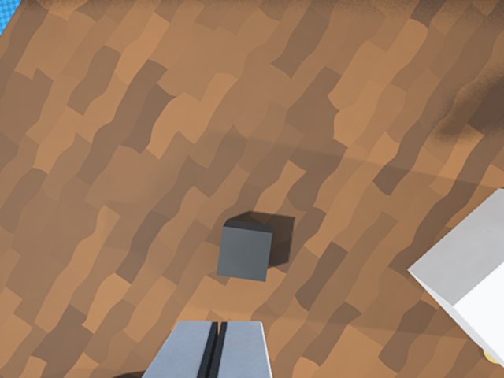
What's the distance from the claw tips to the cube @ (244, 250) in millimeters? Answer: 248 mm
